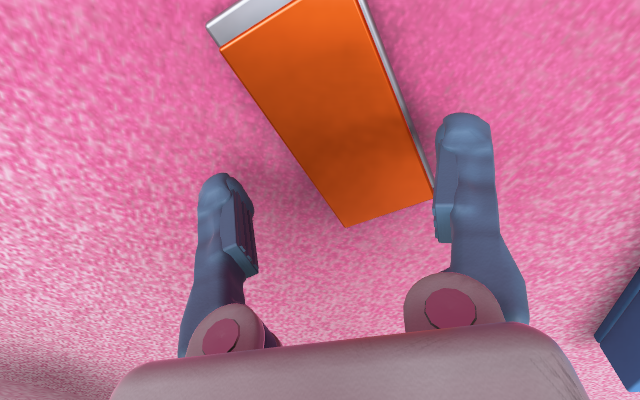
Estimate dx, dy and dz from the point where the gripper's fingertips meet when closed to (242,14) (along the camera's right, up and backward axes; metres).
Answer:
(-0.033, 0.052, 0.012)

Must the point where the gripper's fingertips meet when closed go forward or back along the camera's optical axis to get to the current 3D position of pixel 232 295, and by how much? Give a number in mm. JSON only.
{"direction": "back", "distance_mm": 34}

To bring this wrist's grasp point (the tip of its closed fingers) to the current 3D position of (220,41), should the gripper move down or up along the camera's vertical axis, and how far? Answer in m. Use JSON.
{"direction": "up", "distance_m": 0.046}

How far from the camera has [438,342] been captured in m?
0.044

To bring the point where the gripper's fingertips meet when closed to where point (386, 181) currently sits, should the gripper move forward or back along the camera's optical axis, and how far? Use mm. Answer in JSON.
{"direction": "forward", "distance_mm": 28}

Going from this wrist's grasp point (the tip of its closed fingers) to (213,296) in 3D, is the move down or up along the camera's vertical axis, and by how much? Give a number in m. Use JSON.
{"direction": "down", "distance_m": 0.038}

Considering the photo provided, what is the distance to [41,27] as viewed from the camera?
11.9 centimetres

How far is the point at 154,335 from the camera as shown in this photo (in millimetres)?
294

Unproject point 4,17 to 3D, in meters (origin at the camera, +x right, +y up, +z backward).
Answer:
(-0.116, 0.067, -0.117)

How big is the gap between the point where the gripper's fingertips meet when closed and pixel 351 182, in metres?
0.030

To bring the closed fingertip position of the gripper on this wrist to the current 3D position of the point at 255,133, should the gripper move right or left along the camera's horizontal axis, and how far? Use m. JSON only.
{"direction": "left", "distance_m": 0.036}

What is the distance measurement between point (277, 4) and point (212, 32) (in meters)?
0.026

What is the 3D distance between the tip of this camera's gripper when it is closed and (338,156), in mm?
20

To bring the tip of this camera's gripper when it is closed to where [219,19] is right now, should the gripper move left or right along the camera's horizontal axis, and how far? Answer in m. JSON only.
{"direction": "left", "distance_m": 0.041}

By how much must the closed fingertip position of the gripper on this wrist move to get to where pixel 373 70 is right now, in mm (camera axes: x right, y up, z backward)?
(14, 35, 7)

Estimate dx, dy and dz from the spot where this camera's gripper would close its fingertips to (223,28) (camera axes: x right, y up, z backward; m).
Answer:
(-0.040, 0.049, 0.008)

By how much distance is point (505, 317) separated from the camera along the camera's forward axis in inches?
2.37

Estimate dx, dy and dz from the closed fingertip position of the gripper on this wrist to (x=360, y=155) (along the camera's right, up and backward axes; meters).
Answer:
(0.012, 0.007, -0.018)
